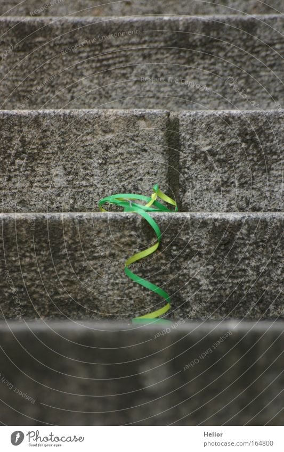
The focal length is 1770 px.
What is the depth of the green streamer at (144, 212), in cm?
240.4
